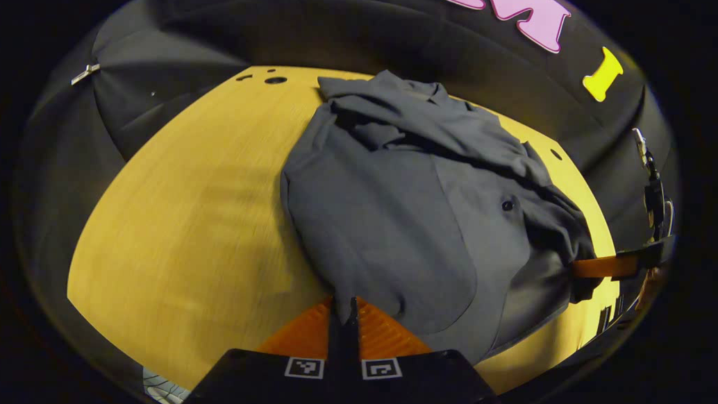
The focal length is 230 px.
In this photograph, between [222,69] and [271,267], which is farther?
[222,69]

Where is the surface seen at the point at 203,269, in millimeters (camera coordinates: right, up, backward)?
(-144, -72, -161)

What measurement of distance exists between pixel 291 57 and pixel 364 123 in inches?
15.57

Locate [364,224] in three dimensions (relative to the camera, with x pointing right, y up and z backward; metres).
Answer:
(0.005, -0.025, -0.218)

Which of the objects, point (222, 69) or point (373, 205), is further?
point (222, 69)

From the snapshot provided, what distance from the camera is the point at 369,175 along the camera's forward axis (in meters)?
0.256

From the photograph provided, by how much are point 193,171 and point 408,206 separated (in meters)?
0.275

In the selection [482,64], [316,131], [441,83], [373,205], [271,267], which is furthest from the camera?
[441,83]

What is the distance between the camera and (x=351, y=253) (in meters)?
0.191

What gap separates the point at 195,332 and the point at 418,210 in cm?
26.5

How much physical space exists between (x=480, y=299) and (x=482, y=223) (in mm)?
108

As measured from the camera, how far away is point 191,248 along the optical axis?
0.171m

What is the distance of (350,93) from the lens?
29.7 cm

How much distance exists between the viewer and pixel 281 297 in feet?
0.536

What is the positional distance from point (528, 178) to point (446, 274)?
0.247 m

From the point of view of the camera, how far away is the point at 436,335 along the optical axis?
15.6 cm

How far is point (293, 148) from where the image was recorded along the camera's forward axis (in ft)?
0.854

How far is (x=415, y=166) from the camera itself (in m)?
0.284

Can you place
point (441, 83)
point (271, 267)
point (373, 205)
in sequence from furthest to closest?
1. point (441, 83)
2. point (373, 205)
3. point (271, 267)

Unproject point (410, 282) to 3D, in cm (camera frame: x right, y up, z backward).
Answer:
(4.8, -8.4, -18.7)

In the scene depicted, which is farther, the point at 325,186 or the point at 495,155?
the point at 495,155

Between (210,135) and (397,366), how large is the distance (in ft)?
1.242

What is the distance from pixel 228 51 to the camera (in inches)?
15.64
